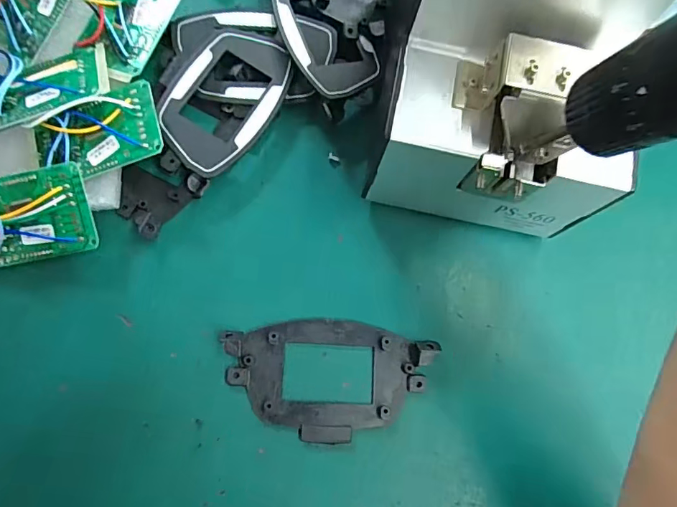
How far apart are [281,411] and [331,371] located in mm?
37

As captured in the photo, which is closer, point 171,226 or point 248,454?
point 248,454

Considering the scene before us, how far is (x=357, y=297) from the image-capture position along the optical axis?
28.4 cm

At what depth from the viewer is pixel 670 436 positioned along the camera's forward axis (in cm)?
16.6

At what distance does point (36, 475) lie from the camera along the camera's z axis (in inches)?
9.27

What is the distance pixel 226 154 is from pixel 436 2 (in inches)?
5.57

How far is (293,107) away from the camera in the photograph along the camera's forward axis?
318 millimetres

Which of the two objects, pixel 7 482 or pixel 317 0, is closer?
pixel 7 482

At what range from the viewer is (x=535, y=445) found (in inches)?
10.63

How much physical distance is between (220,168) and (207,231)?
4.0 centimetres

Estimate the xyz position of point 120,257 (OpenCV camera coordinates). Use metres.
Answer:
(-0.134, 0.003, 0.274)

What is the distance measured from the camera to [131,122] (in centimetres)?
26.6

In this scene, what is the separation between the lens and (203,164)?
281 millimetres

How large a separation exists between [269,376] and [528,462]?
16.6 cm

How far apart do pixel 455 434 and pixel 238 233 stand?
0.589ft

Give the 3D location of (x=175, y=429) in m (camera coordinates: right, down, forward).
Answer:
(-0.094, 0.102, 0.250)

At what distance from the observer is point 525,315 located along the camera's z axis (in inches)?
11.40

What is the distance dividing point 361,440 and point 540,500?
11.5cm

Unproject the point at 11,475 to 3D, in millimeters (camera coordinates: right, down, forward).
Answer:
(-181, 123, 233)

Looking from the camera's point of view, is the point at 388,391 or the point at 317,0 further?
the point at 317,0

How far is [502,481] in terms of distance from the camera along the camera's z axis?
26.1cm
